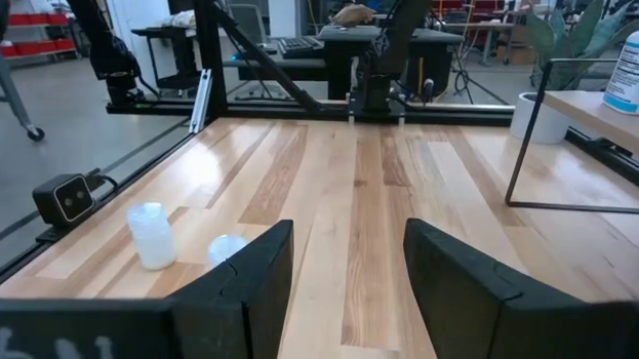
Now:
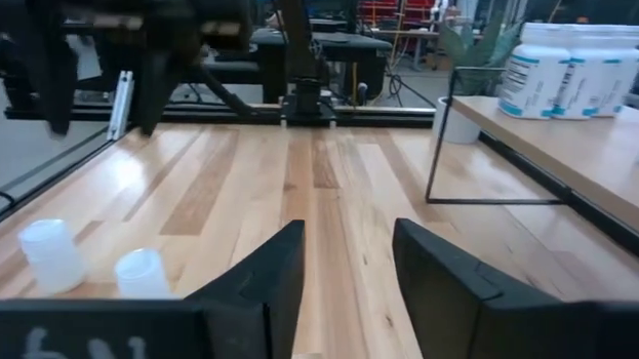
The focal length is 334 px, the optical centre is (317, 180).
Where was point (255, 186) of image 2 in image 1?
[326, 180]
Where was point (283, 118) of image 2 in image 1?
[351, 114]
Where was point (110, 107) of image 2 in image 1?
[189, 103]
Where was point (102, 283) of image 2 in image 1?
[191, 264]
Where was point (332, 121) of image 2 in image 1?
[401, 118]
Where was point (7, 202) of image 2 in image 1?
[112, 186]
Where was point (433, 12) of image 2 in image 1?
[507, 2]
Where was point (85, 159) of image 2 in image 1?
[171, 150]
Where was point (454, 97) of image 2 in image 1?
[546, 92]
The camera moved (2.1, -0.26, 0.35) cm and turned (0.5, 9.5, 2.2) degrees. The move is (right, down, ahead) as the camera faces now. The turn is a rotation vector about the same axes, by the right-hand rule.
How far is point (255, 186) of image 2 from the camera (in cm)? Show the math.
Same point in image 1: (326, 180)
Lens distortion: small
With the camera's turn undone = (326, 180) rotated by (-0.5, -9.5, -2.2) degrees = (270, 184)
Parallax in x = 270 - 255 = 15 px
Pixels from centre = 270 - 317 = -47 px
Depth = (focal length · move right - pixels from centre · move ahead) / parallax = (334 · 2.1 - (-47) · 0.35) / 15 = (701.4 - (-16.45)) / 15 = 717.85 / 15 = 47.9 cm
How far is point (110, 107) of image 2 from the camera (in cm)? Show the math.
Same point in image 1: (189, 103)
Lens distortion: small
With the camera's turn undone = (189, 103) rotated by (-0.5, -9.5, -2.2) degrees = (118, 106)
Parallax in x = 118 - 110 = 8 px, too small to triangulate
Estimated depth ≈ 81.1 cm
